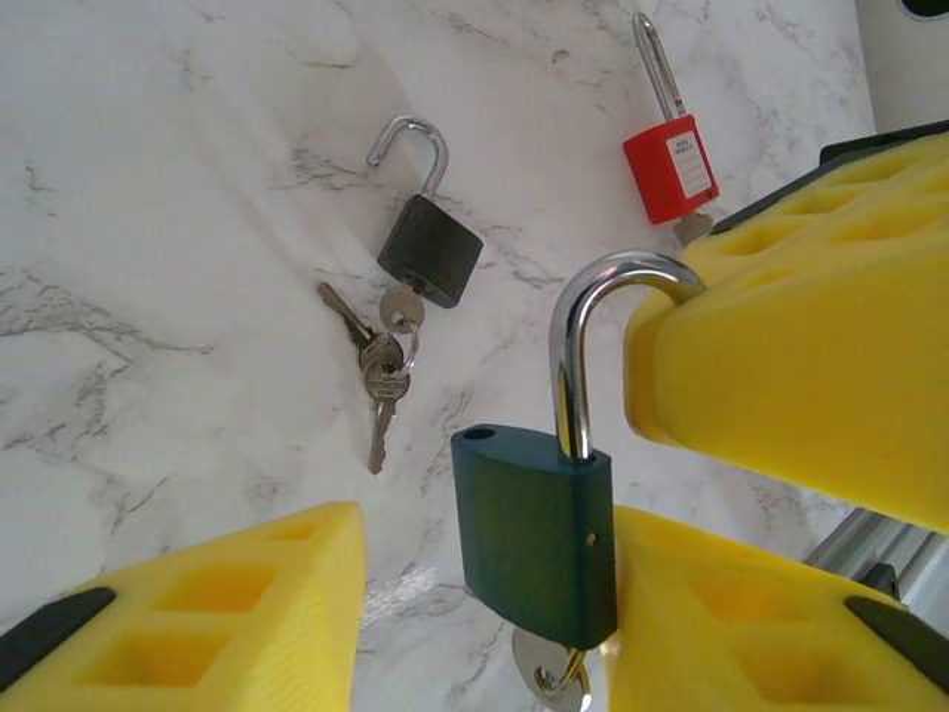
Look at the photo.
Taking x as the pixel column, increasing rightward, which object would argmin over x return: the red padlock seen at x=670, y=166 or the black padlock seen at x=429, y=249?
The black padlock

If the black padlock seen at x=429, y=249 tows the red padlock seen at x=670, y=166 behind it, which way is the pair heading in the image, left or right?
Left

